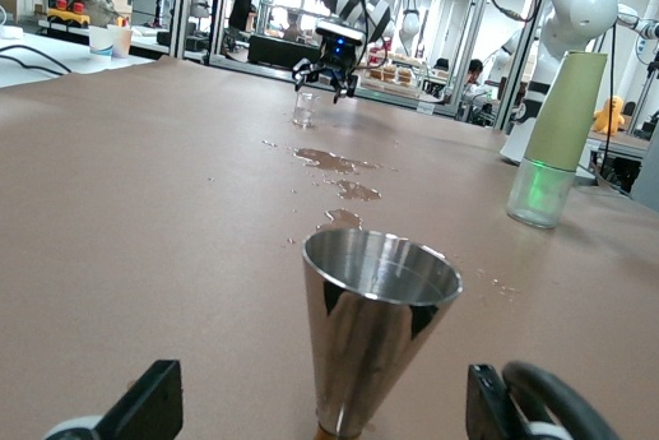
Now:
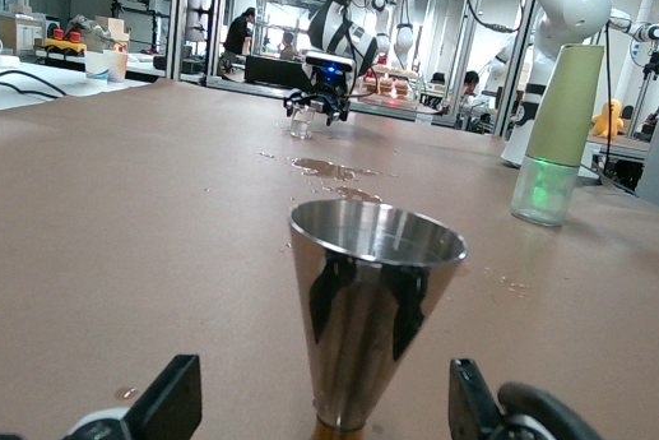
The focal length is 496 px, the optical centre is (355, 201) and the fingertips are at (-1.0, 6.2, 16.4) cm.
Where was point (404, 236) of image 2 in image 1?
[406, 265]
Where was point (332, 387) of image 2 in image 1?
[332, 399]
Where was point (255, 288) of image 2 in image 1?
[257, 285]
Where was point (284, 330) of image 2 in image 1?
[285, 328]
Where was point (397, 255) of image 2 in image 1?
[398, 283]
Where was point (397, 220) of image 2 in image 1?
[400, 249]
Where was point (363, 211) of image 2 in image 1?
[370, 239]
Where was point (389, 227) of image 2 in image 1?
[393, 255]
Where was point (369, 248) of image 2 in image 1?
[373, 273]
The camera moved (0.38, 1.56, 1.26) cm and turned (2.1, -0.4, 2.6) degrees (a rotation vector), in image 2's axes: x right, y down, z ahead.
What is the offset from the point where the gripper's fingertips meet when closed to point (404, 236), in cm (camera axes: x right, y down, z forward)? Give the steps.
In image 1: (406, 265)
Lens distortion: small
Corrected for the turn = (406, 265) rotated by (-2.1, 0.4, -2.6) degrees = (413, 281)
Parallax in y = 281 - 236 = 45 px
Pixels from centre = 281 - 201 = 80 px
Depth = (focal length · move down - pixels from centre · move ahead) / parallax = (496 · 1.56 - 80 · 1.26) / 45 = (773.76 - 100.8) / 45 = 672.96 / 45 = 15.0 cm
Right of the camera = (x - centre x) · depth / focal length = (404 - 355) · 15.0 / 496 = 1.5 cm
Down from the camera = (y - centre y) · depth / focal length = (236 - 201) · 15.0 / 496 = 1.1 cm
Offset = (right, down, depth) - fingertips = (1.5, 1.1, 15.0) - (-1.0, 6.2, 16.4) = (2.5, -5.1, -1.4) cm
Between the fingers? no
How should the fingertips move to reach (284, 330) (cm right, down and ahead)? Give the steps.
In image 1: (285, 328)
Lens distortion: small
Corrected for the turn = (285, 328) rotated by (-2.1, 0.4, -2.6) degrees = (294, 350)
Parallax in y = 350 - 330 = 20 px
Pixels from centre = 350 - 201 = 149 px
Depth = (focal length · move down - pixels from centre · move ahead) / parallax = (496 · 1.56 - 149 · 1.26) / 20 = (773.76 - 187.74) / 20 = 586.02 / 20 = 29.3 cm
Right of the camera = (x - centre x) · depth / focal length = (284 - 355) · 29.3 / 496 = -4.2 cm
Down from the camera = (y - centre y) · depth / focal length = (330 - 201) · 29.3 / 496 = 7.6 cm
Offset = (right, down, depth) - fingertips = (-4.2, 7.6, 29.3) - (-1.0, 6.2, 16.4) = (-3.2, 1.4, 12.9) cm
Between the fingers? no
